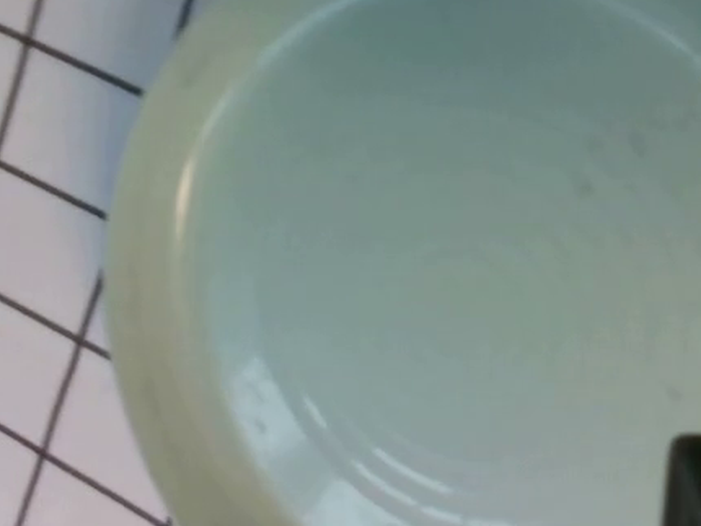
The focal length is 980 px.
How far into the scene is the plate located at x=498, y=223, counting from the camera? Give it in inches. Don't guess: give "missing" if it isn't shown.
11.2 inches
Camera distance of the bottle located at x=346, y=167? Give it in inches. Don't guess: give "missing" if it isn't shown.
missing
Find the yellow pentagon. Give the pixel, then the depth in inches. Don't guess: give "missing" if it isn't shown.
missing
Which of pixel x=644, y=189 or pixel x=180, y=407 is the shorter distance from the camera?
Pixel x=644, y=189
At what distance from the camera does pixel x=186, y=363 appear? Give it in inches.
12.3 inches
